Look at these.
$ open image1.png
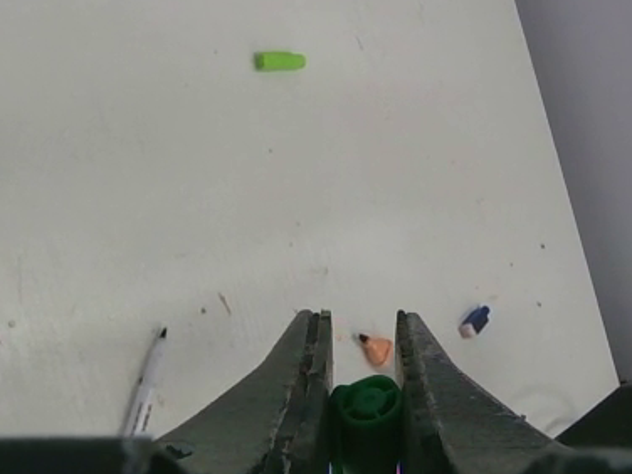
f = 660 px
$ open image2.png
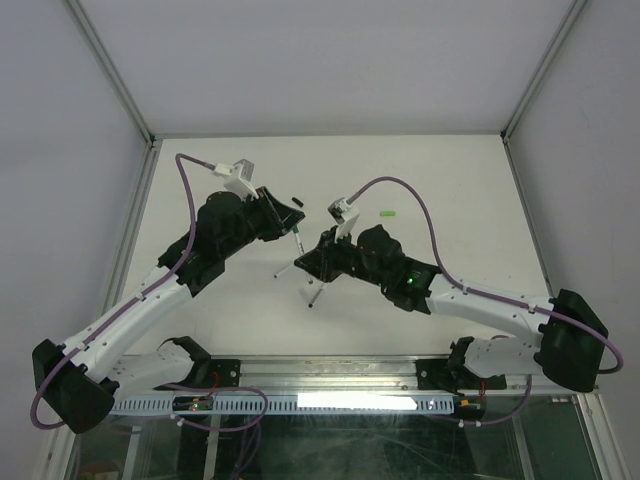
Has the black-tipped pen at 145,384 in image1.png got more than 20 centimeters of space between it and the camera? yes
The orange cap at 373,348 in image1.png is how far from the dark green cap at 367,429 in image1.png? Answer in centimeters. around 36.8 centimeters
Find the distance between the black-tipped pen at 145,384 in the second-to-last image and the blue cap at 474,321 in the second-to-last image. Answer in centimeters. around 30.6 centimeters
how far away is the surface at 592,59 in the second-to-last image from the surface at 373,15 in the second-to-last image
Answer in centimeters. around 31.4 centimeters
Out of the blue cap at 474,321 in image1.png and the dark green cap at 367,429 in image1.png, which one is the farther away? the blue cap
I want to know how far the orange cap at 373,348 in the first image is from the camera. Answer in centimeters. around 48.4 centimeters
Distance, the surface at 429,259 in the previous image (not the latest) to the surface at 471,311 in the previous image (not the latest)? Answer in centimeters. around 6.8 centimeters
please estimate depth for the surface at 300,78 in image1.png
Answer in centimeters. around 50.7 centimeters
